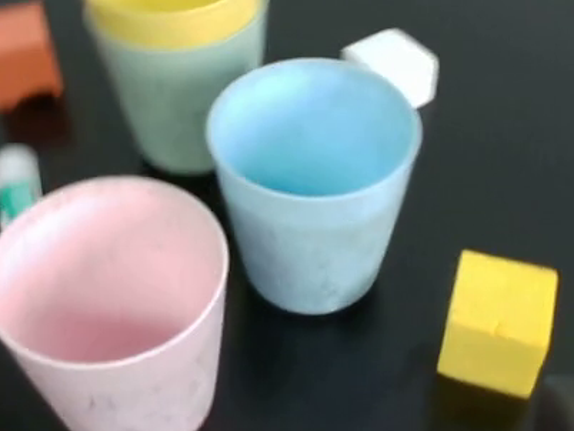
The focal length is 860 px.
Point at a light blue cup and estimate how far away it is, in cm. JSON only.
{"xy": [314, 181], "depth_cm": 38.6}
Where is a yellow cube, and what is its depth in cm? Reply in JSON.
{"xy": [499, 321], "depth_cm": 31.4}
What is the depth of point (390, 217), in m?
0.325
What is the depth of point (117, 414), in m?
0.281
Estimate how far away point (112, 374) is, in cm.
25.6
